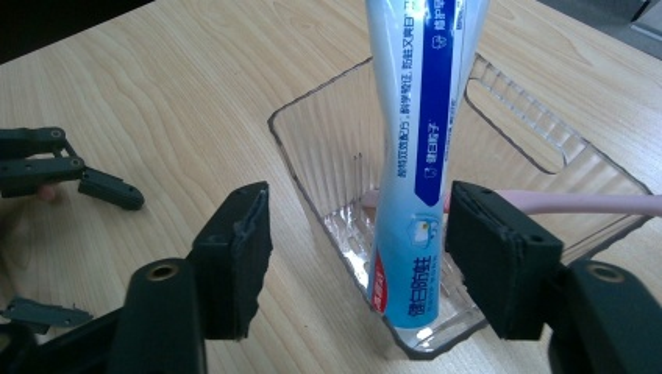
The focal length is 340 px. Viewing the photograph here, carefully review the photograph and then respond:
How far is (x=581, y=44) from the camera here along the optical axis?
1.000 ft

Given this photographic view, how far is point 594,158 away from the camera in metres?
0.119

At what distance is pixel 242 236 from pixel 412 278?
96 millimetres

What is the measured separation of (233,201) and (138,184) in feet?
0.696

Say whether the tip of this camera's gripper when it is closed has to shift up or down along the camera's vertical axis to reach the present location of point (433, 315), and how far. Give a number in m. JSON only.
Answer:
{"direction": "down", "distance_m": 0.053}

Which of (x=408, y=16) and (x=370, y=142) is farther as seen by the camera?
(x=370, y=142)

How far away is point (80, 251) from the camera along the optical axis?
23.6cm

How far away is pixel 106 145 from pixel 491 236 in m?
0.310

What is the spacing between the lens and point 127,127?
0.295 metres

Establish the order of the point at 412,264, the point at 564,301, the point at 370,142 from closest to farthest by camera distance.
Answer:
1. the point at 564,301
2. the point at 412,264
3. the point at 370,142

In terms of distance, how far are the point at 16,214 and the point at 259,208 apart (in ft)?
0.916

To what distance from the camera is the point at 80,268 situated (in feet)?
0.753

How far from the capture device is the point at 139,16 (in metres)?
0.383

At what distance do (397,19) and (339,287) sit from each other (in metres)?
0.152

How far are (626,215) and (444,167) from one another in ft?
0.188

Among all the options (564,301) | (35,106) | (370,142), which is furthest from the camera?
(35,106)

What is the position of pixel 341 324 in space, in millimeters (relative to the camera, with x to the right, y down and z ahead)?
(6, 81, 199)

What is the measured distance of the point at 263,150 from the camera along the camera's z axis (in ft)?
0.885

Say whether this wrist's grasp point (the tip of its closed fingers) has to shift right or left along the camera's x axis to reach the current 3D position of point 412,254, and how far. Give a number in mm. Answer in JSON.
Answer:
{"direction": "right", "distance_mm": 26}

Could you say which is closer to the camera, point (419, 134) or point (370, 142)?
point (419, 134)

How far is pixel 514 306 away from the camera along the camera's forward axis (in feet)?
0.236

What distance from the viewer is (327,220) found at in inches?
9.09

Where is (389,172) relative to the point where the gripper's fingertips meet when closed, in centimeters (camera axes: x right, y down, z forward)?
(1.5, -1.2, 2.7)

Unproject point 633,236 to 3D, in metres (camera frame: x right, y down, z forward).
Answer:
(0.191, 0.031, 0.213)

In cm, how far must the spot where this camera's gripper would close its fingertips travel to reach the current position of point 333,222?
11.9

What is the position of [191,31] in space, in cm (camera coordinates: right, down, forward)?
(-14.8, -16.5, 36.0)
